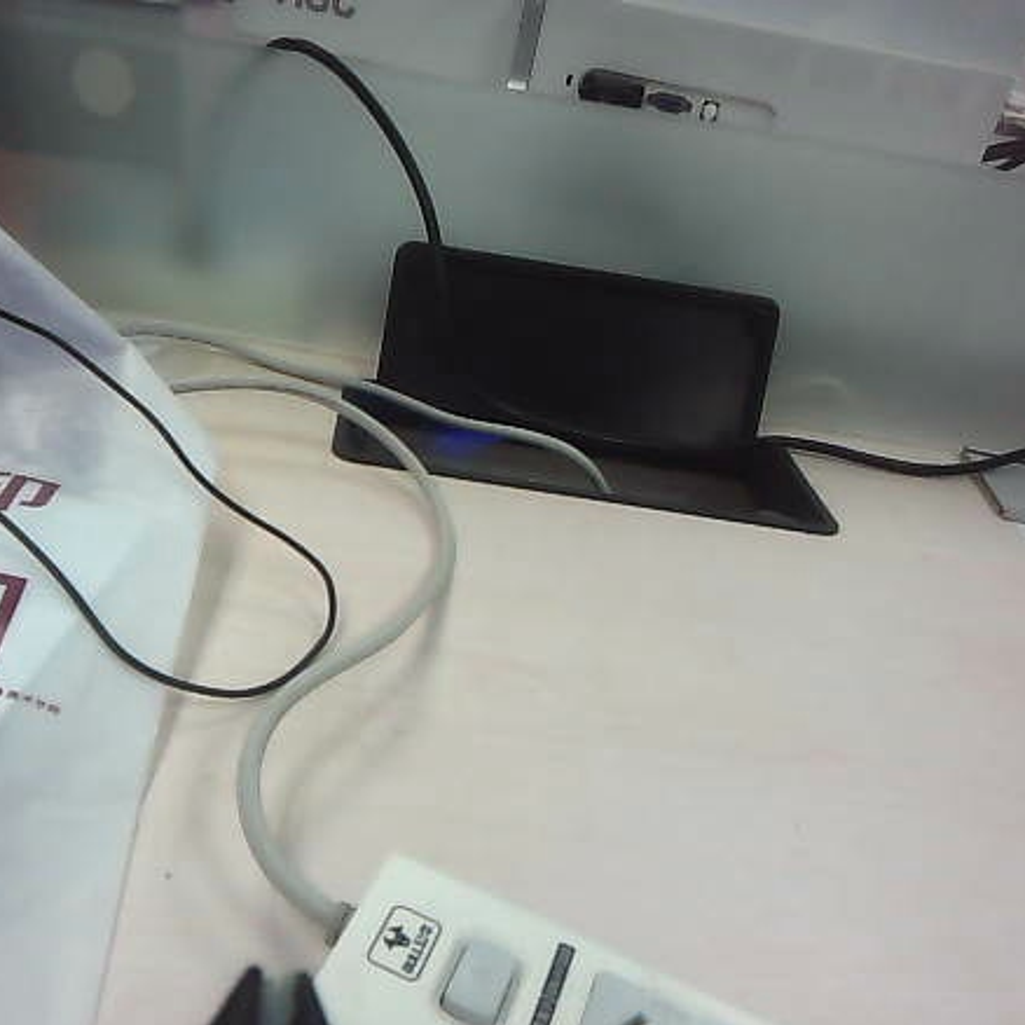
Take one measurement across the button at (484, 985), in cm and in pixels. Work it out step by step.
Physical size ≈ 1.3 cm
Endpoints: (452, 971), (507, 996)
Apparent size = √((507 − 452)² + (996 − 971)²) = 60 px
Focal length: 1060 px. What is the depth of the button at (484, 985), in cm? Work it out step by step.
Depth = focal length × physical size / apparent size = 1060 × 1.3 / 60 = 23.0 cm
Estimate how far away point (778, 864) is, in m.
0.331
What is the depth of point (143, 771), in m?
0.320
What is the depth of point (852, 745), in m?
0.391
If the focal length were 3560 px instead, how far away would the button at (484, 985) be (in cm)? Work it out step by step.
Depth = focal length × physical size / apparent size = 3560 × 1.3 / 60 = 77.1 cm
